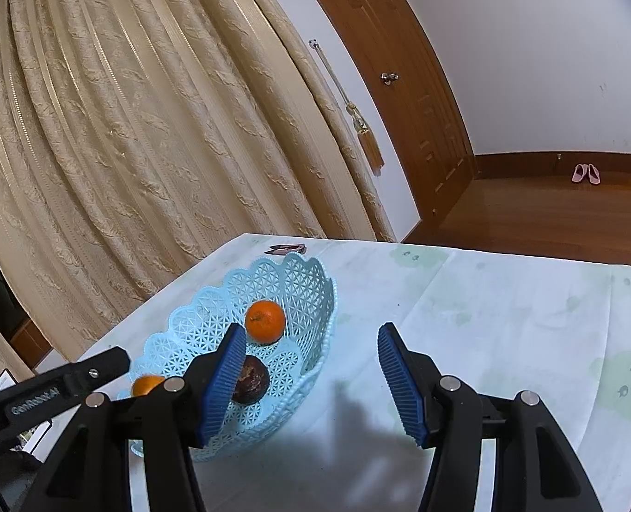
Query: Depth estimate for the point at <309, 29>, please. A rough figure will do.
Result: 99 centimeters.
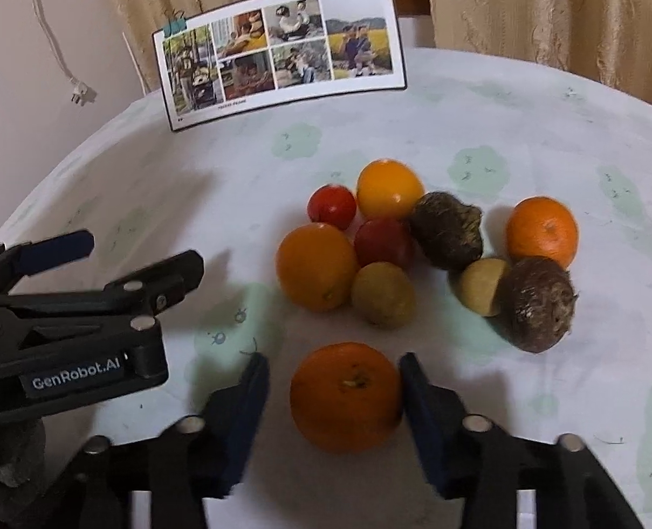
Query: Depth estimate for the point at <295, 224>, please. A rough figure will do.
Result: 20 centimeters.
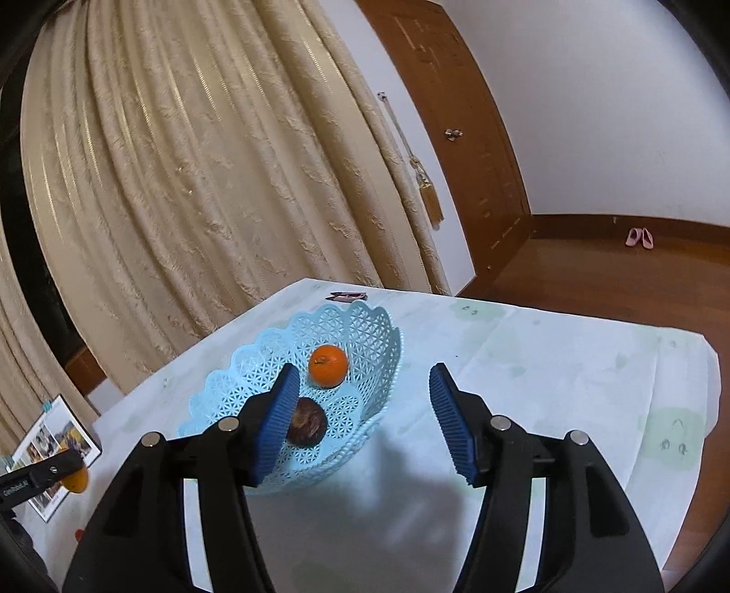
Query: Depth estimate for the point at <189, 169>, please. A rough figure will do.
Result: 56 centimeters.
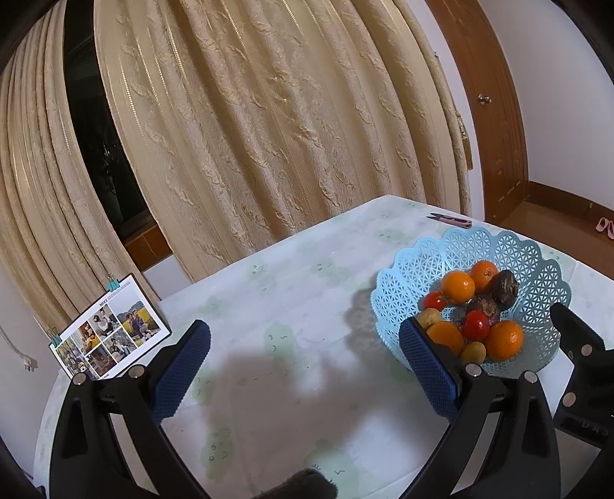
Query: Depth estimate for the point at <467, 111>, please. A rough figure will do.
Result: 91 centimeters.
